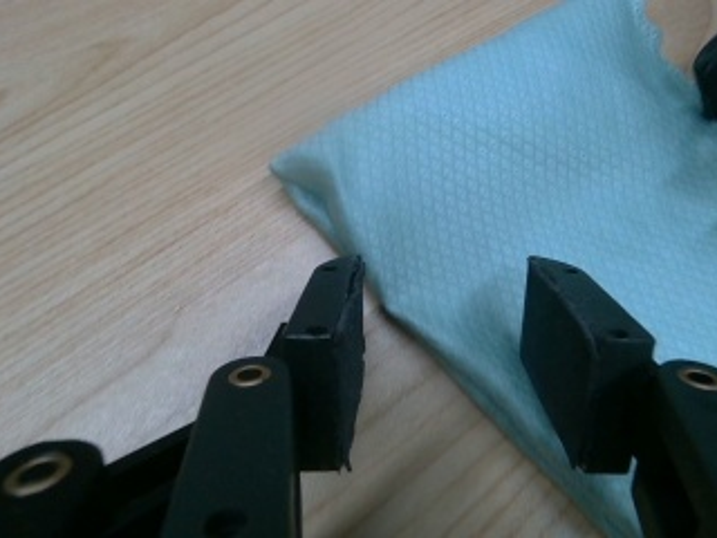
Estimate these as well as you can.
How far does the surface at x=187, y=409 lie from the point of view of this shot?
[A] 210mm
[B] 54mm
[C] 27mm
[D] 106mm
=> D
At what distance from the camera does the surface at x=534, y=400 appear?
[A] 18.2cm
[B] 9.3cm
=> B
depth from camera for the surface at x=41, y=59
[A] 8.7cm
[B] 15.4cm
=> B
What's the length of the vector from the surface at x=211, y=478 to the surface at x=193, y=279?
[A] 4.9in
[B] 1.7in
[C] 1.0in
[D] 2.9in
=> D
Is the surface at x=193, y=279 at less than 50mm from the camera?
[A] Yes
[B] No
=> B
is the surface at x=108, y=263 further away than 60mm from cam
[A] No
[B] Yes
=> B
